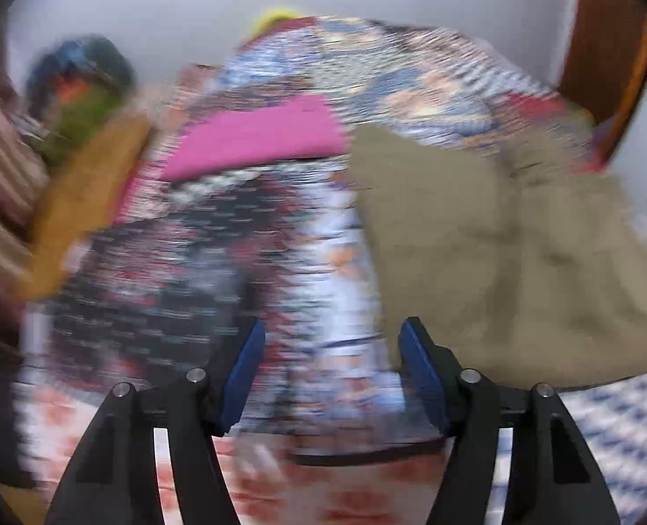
The z-distance from the camera to point [199, 164] is 12.1 inches.
Compared with point [186, 148], point [116, 132] is farther from the lens by 10.1 inches.
Measured from the camera, the farther of point [245, 235] and point [134, 135] is point [134, 135].
